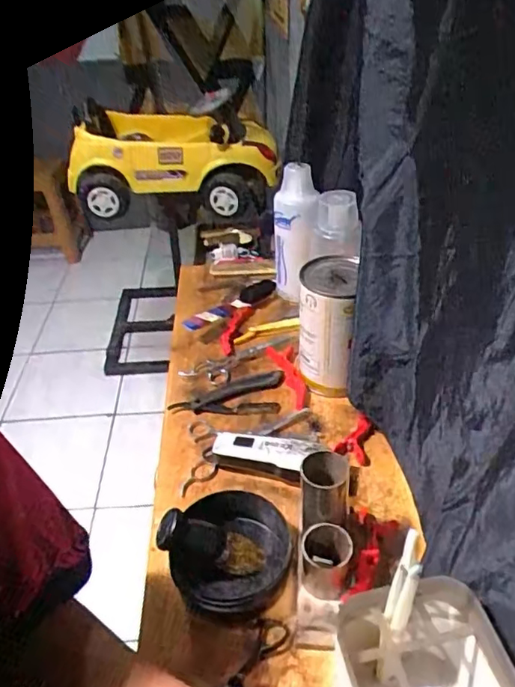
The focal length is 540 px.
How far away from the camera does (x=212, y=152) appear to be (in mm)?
1686

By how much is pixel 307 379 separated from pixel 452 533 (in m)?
0.266

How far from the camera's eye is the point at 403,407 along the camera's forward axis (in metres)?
0.508

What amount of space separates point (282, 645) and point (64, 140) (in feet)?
8.303

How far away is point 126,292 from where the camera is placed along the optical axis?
2528 millimetres

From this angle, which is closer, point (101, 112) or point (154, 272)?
point (101, 112)

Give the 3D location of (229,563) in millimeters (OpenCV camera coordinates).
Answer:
(-23, 178, 439)

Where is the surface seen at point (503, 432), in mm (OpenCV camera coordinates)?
(154, 56, 340)

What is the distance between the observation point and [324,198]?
621 mm

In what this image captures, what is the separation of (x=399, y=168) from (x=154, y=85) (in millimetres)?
2347

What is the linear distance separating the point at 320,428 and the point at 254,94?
231.5 centimetres

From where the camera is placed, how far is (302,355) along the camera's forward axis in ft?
2.055

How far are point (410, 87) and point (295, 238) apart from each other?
27.9 centimetres

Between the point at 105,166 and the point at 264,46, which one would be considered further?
the point at 264,46

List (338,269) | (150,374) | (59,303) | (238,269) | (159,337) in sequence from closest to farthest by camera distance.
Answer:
1. (338,269)
2. (238,269)
3. (150,374)
4. (159,337)
5. (59,303)

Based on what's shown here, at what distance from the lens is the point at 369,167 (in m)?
0.523

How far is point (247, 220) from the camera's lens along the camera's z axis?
71.51 inches

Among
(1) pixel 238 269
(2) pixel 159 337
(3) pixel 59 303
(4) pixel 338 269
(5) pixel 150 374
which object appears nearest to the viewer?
(4) pixel 338 269

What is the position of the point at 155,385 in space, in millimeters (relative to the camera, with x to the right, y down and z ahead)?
(-374, 152, 1991)

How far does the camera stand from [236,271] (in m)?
0.853

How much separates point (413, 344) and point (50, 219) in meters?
2.551

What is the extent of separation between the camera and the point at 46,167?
2.598m

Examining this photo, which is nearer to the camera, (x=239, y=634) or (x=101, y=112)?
(x=239, y=634)
